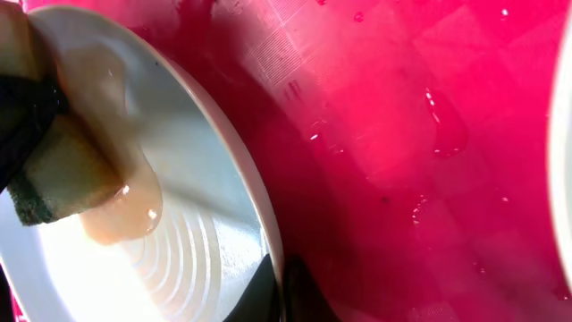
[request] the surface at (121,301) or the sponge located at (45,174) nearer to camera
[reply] sponge located at (45,174)
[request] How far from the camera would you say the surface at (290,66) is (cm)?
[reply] 8.3
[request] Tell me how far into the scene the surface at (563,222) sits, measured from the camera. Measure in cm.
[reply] 6.2
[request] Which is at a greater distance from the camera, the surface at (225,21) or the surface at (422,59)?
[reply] surface at (225,21)
